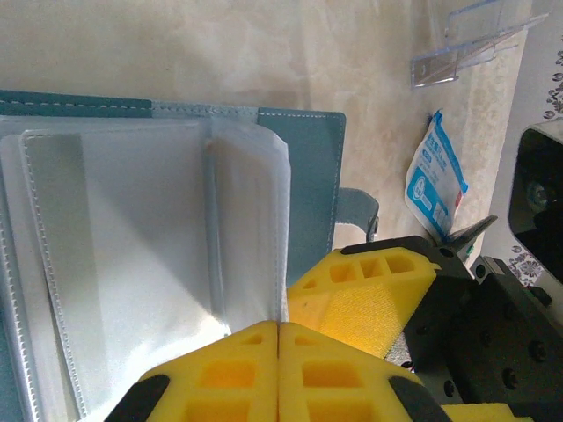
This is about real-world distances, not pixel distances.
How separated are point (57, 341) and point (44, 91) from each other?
70 mm

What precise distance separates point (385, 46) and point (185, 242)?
18.2 centimetres

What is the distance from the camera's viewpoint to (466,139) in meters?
0.393

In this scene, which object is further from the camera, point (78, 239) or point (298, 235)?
point (298, 235)

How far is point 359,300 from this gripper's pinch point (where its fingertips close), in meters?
0.054

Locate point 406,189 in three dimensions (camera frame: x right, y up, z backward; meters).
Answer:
(0.109, 0.020, -0.287)

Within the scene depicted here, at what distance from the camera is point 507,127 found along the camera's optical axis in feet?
1.800

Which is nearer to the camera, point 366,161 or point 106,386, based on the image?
point 106,386

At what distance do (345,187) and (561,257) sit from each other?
12.7 cm

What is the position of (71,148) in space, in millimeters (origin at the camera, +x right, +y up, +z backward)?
(-55, 18, -92)

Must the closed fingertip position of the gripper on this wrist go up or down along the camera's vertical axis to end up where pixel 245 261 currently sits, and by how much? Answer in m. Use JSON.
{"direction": "up", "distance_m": 0.018}

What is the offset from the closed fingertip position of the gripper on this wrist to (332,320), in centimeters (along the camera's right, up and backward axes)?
(2.2, -0.9, -4.8)

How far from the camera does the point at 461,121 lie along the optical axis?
14.40 inches

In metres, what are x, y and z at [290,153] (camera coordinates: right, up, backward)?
(0.007, 0.028, -0.159)

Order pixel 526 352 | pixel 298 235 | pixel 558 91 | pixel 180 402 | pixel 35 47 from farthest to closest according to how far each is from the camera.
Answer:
pixel 558 91 > pixel 298 235 > pixel 526 352 > pixel 35 47 > pixel 180 402

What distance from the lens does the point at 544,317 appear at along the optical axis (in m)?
0.116

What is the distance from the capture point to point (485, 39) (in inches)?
8.79

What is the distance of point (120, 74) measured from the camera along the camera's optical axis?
0.105 meters

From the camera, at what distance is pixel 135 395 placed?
0.057 metres

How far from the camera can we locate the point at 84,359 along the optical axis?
0.348 feet

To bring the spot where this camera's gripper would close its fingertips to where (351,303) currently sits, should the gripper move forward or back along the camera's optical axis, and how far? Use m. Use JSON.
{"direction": "forward", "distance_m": 0.044}

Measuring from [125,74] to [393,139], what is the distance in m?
0.199

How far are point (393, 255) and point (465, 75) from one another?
11.51 inches

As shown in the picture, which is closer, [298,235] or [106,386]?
[106,386]

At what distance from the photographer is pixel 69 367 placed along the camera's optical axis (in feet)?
0.338

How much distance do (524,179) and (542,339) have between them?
5.1 centimetres

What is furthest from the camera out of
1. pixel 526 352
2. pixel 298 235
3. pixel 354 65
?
pixel 354 65
